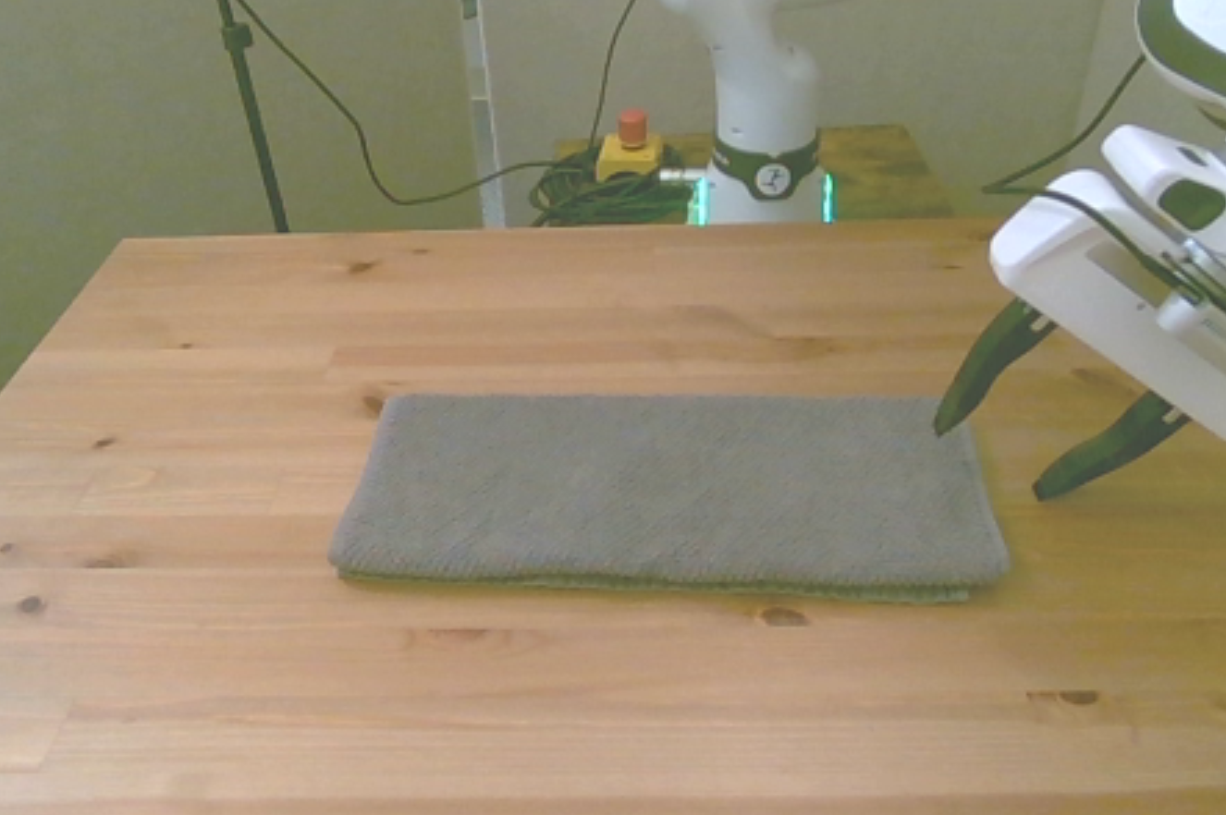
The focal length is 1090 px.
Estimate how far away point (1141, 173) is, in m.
0.547
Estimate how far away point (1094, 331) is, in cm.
60.1
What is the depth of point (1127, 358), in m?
0.609
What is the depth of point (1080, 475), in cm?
65.9
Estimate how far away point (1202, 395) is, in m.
0.617
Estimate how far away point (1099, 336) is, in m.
0.603
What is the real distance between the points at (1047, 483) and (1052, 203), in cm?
19.4
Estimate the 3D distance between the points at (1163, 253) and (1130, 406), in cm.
12.1
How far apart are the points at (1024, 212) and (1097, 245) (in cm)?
4.1
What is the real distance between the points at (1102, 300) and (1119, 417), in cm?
10.0
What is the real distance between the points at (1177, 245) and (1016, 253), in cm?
7.8
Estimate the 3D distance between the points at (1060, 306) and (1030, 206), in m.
0.057
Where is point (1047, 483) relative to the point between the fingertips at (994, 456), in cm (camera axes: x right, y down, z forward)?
3.5, 1.8, 0.7
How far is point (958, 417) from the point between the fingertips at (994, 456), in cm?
4.7
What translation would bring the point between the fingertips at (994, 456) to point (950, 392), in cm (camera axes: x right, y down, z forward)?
-3.2, -4.0, -1.4
